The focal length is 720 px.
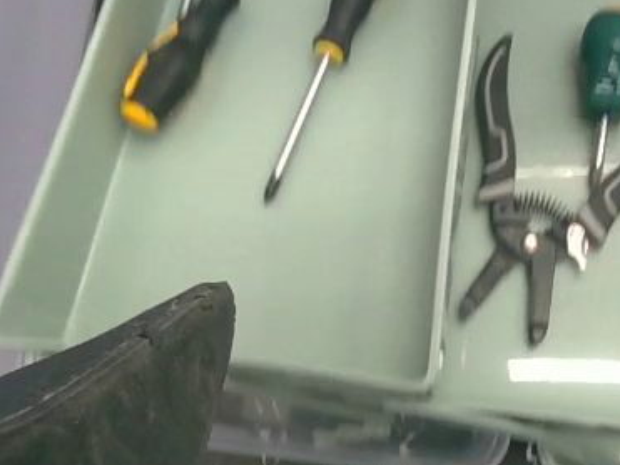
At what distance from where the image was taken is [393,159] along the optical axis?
1.051 feet

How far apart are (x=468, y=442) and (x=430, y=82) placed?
22.4 cm

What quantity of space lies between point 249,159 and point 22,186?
1.040ft

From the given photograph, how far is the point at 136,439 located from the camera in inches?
4.46

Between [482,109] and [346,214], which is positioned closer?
[346,214]

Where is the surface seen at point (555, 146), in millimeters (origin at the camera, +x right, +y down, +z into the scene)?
(131, -46, 370)

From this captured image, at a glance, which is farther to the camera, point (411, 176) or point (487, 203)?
point (487, 203)

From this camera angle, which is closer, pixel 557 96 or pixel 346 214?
pixel 346 214

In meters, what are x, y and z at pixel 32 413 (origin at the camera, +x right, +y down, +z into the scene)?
(-0.031, 0.021, 0.090)

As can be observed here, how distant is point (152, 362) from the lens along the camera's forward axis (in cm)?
11.9

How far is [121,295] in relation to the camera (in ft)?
1.06

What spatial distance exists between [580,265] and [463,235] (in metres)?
0.06

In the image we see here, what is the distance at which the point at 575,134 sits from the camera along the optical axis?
0.37 meters

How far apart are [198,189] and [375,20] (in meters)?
0.12

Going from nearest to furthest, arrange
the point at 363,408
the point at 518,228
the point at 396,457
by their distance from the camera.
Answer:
the point at 363,408
the point at 518,228
the point at 396,457

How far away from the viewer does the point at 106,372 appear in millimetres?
105

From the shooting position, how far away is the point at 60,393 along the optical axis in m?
0.10

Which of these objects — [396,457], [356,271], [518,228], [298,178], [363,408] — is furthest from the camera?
[396,457]

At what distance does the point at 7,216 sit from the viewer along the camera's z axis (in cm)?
57.7

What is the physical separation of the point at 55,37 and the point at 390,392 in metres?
0.50

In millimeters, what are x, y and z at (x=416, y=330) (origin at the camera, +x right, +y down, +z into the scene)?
(43, 39, 285)

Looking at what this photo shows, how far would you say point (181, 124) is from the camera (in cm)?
35.2
